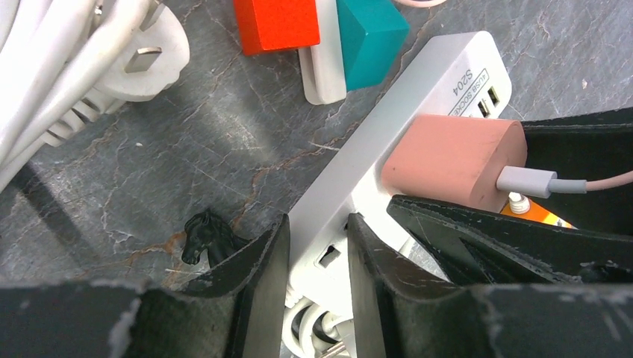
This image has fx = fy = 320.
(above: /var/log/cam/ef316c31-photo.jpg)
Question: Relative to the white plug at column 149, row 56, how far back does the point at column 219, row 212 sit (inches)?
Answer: 2.1

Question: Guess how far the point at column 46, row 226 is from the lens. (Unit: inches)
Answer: 4.7

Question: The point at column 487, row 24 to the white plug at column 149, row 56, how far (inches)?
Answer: 7.8

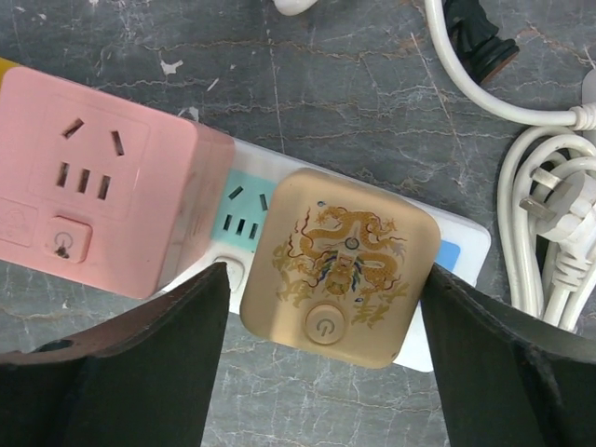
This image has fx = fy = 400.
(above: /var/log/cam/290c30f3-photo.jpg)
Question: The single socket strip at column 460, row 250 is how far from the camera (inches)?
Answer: 7.2

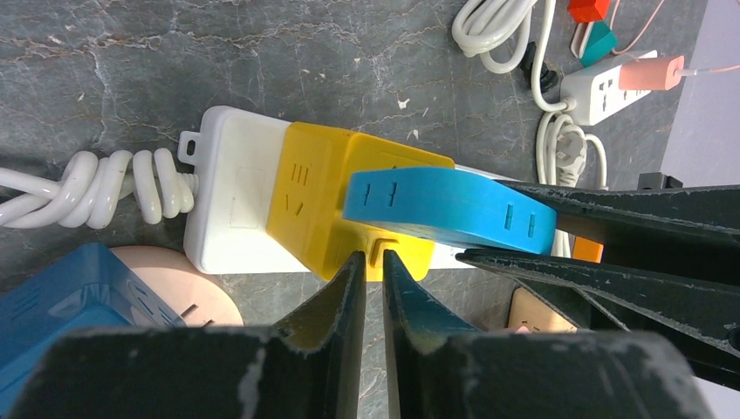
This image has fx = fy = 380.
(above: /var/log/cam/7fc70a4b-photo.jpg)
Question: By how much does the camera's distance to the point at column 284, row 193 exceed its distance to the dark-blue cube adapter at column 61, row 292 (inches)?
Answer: 2.5

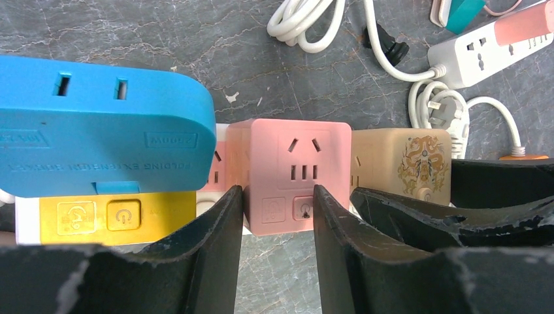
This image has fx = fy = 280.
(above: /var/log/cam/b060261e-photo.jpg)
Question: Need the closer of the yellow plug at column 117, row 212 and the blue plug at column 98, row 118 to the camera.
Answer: blue plug

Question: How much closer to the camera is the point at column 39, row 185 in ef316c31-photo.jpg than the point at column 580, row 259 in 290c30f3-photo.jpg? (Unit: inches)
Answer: 2.6

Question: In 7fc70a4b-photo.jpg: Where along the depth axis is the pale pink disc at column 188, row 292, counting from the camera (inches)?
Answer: 6.9

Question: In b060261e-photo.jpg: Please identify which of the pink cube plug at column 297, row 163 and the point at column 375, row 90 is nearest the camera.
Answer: pink cube plug at column 297, row 163

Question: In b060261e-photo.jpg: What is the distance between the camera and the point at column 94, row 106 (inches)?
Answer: 2.7

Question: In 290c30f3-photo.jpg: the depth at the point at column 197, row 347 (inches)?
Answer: 4.6

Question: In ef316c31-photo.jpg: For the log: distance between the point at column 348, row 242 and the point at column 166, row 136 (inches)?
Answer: 3.4

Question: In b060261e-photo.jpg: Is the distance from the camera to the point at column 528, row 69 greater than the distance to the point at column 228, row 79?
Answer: yes

